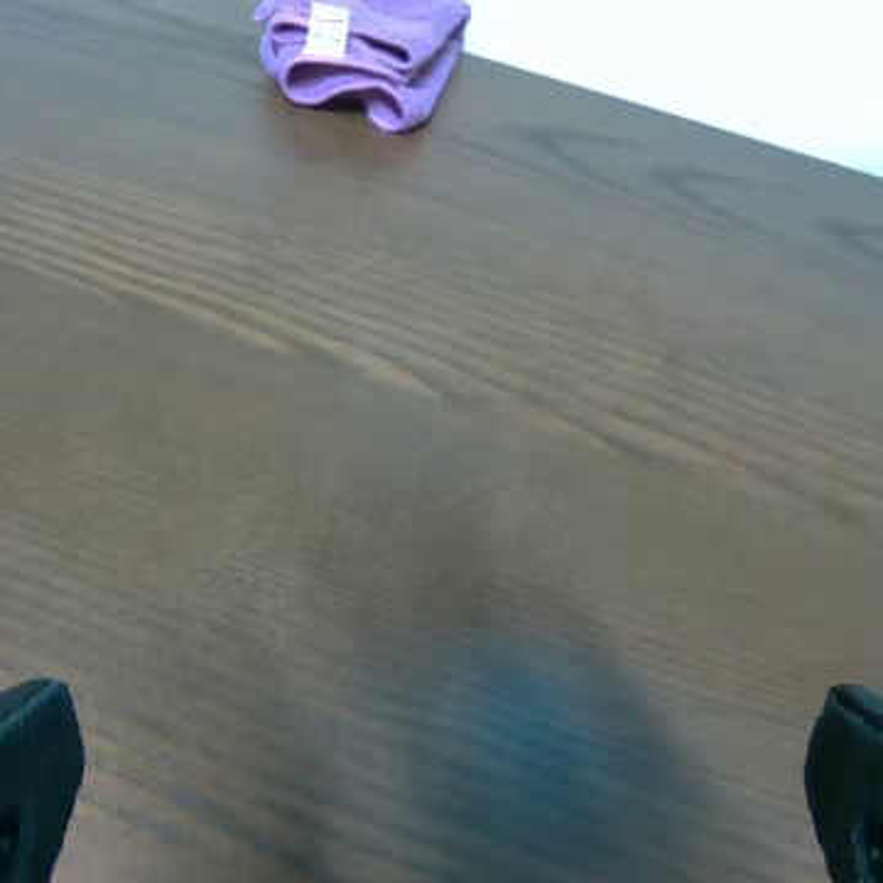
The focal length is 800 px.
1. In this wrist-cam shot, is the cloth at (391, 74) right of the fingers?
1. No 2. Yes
1
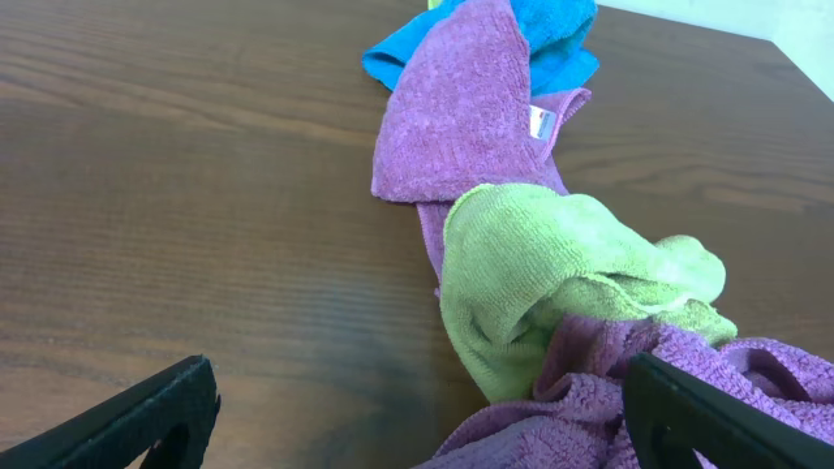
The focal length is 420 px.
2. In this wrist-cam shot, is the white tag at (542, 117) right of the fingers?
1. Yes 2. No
1
